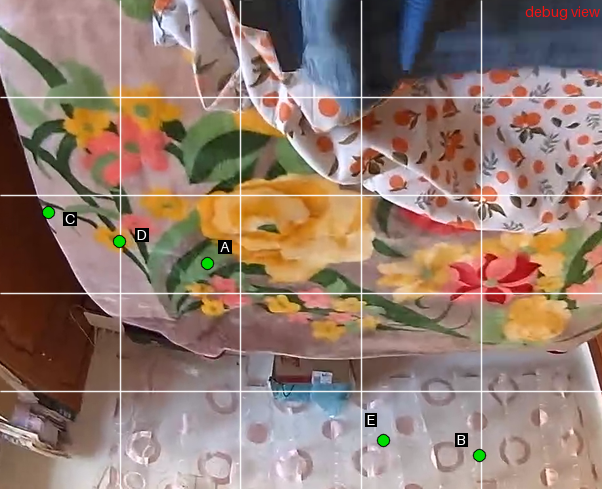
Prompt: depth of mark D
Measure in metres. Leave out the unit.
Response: 0.757

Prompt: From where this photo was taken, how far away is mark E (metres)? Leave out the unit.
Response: 1.510

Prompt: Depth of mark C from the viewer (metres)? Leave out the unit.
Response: 0.728

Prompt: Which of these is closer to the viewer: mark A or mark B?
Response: mark A

